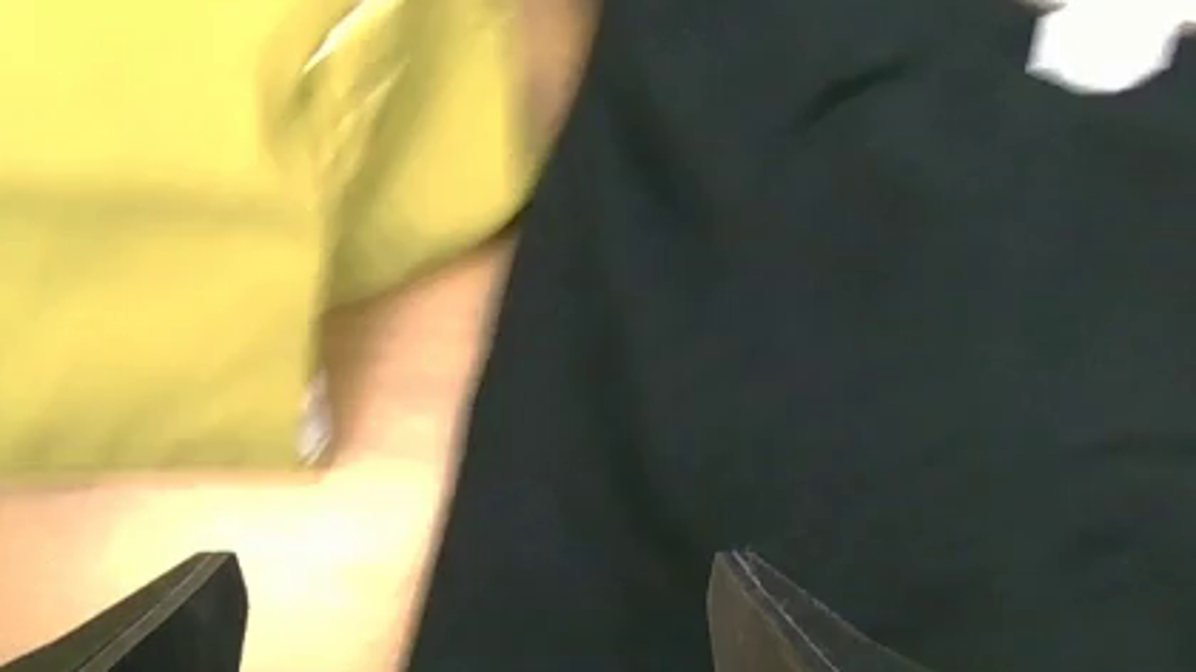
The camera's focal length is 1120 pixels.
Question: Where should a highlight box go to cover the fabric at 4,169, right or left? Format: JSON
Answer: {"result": "left"}

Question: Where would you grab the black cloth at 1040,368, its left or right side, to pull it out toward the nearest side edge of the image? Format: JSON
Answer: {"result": "right"}

